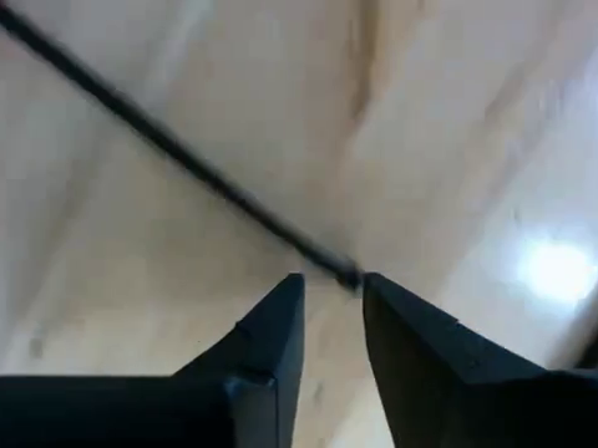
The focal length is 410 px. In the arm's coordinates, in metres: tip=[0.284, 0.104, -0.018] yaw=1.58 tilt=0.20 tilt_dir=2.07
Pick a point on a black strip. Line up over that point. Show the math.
Black strip: at (15, 24)
Where the gripper would land: (338, 287)
Gap right in the image: about -0.068 m
Gap up in the image: about 0.064 m
Image right, in the arm's axes = (cos(yaw), sin(yaw)) = (cos(1.58), sin(1.58)) = (-0.009, 1.000)
Image up, in the arm's axes = (-sin(yaw), cos(yaw)) = (-1.000, -0.009)
Move = gap right * image right + gap up * image up = -0.068 * (-0.009, 1.000) + 0.064 * (-1.000, -0.009) = (-0.063, -0.069) m
Goal = tip + move = (0.284, 0.104) + (-0.063, -0.069) = (0.221, 0.035) m
Length of the move = sqrt((-0.063)^2 + (-0.069)^2) = 0.093 m
Lined up already (within 0.02 m)? 0.093 >= 0.02, so no
